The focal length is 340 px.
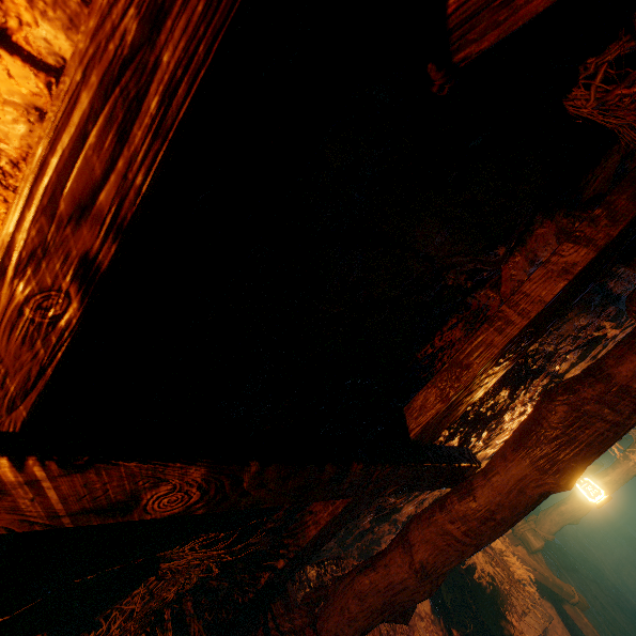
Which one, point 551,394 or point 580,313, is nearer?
point 551,394

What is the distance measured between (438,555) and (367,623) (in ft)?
2.63

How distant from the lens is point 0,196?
0.73 m

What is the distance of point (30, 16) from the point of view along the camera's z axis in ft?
2.01

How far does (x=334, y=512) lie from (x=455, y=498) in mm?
782

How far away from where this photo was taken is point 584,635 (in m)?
6.59

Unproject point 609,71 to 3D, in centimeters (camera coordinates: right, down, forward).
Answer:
(88, -75, 103)

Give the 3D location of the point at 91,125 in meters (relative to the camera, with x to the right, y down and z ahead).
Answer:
(-0.34, -0.29, 0.50)

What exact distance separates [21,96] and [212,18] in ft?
1.50

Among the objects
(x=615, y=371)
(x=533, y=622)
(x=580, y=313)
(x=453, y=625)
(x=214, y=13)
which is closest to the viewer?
(x=214, y=13)

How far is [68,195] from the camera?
54 centimetres

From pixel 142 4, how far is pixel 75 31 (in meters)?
0.35

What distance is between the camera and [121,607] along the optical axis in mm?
1945

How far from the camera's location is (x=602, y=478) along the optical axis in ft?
21.1

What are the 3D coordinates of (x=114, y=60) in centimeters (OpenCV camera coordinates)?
(-28, -36, 47)

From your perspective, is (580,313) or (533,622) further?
(533,622)

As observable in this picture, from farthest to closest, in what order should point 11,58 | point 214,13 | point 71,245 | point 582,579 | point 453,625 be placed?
1. point 582,579
2. point 453,625
3. point 11,58
4. point 71,245
5. point 214,13

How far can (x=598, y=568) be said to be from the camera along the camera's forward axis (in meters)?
9.66

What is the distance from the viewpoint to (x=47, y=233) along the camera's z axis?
557 mm

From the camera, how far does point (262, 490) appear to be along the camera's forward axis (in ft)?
4.22

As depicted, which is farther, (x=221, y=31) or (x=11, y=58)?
(x=11, y=58)

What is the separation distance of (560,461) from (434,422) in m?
0.72

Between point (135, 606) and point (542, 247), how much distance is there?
3214 millimetres
